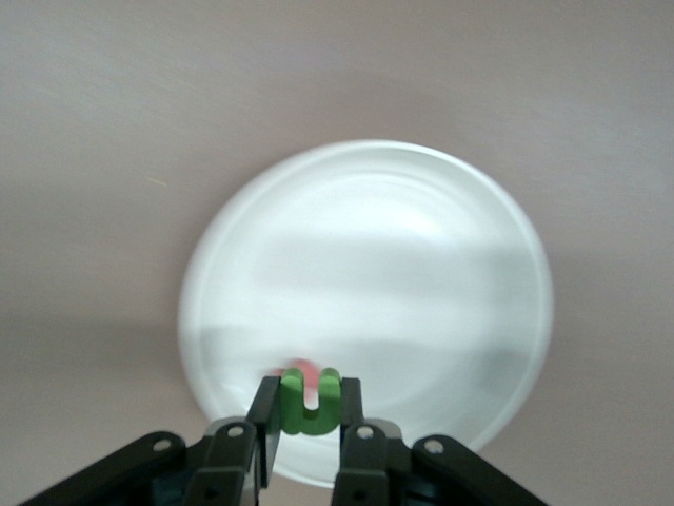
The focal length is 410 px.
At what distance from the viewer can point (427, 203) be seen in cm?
22.7

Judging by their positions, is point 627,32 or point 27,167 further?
point 627,32

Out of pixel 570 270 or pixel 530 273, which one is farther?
pixel 570 270

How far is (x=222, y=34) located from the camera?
0.684 ft

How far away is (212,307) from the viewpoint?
215 millimetres

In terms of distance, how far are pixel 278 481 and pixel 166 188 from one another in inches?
7.62

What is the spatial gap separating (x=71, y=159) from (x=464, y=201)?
0.693 ft

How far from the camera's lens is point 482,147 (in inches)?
9.24

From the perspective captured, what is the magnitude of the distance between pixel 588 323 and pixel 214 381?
235 millimetres

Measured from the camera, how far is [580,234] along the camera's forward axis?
0.825ft

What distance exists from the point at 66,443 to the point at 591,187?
0.35 meters

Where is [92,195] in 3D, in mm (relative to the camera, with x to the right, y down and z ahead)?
(-132, -32, 216)

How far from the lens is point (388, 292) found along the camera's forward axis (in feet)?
0.78

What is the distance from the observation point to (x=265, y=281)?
0.23 meters

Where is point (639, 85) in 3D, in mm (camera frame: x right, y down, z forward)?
(177, -100, 238)

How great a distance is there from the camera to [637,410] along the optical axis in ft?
0.92

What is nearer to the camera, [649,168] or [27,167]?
[27,167]

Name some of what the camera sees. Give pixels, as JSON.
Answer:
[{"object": "pinkish-red scrap", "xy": [309, 373]}]
